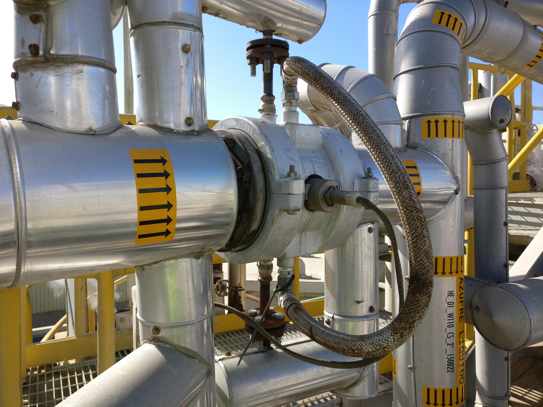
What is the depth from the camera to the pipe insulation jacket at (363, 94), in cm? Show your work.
Opposite edges: (298, 105), (397, 105)
Physical size across the view: about 27.1 cm
Size in the image = 397 - 298 = 99 px
Focal length: about 440 px
Depth = focal length * physical size / size in the image = 440 * 27.1 / 99 = 120.4 cm
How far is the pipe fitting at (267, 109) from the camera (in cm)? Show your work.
Opposite edges: (257, 110), (275, 110)
Physical size across the view: about 3.6 cm
Size in the image = 275 - 257 = 18 px
Depth = focal length * physical size / size in the image = 440 * 3.6 / 18 = 88.0 cm
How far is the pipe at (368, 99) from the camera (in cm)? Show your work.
Opposite edges: (298, 105), (397, 105)
Physical size across the view: about 27.0 cm
Size in the image = 397 - 298 = 99 px
Depth = focal length * physical size / size in the image = 440 * 27.0 / 99 = 120.0 cm
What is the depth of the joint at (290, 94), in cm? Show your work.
Opposite edges: (280, 94), (299, 94)
Physical size across the view: about 3.8 cm
Size in the image = 299 - 280 = 19 px
Depth = focal length * physical size / size in the image = 440 * 3.8 / 19 = 88.0 cm
